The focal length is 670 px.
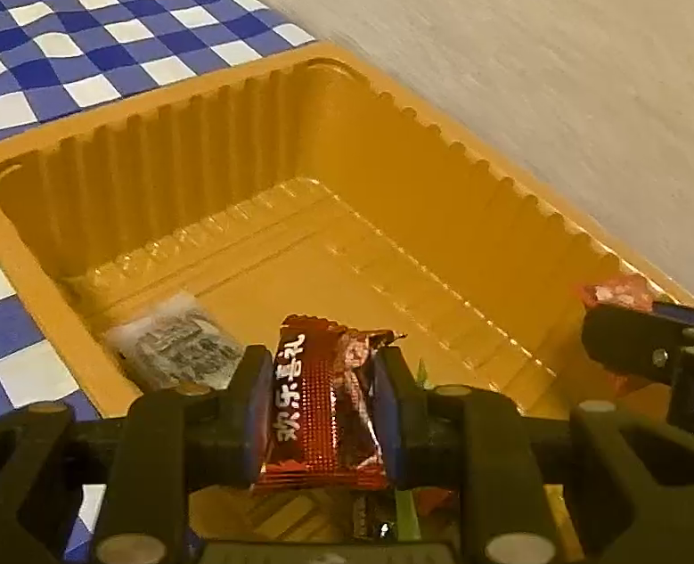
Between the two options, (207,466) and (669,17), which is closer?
(207,466)

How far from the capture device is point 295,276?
313 mm

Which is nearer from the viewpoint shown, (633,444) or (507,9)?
(633,444)

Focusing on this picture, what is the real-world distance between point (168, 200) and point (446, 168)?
0.132 meters

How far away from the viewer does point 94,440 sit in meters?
0.093

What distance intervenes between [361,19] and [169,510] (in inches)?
16.93

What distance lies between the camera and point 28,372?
9.56 inches

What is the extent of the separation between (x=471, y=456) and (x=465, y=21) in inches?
14.16

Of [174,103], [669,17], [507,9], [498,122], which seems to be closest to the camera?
[174,103]

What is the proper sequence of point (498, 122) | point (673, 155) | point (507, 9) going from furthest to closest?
point (498, 122) → point (507, 9) → point (673, 155)

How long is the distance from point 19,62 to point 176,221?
0.572ft

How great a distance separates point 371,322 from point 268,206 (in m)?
0.083

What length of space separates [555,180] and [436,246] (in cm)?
11.5

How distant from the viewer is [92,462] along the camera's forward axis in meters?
0.092

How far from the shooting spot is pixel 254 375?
0.403 feet

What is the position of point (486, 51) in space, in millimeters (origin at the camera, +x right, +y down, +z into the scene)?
(88, -141, 389)

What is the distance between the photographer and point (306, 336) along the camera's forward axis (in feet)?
0.522

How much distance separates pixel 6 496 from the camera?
68mm

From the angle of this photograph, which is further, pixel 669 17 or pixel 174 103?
pixel 669 17

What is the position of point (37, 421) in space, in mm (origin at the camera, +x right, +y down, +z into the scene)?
(-44, 21, 88)

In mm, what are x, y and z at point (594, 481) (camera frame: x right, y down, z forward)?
(33, 27, 83)

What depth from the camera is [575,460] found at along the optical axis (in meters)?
0.092

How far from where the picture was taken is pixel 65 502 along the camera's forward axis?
8.4 centimetres
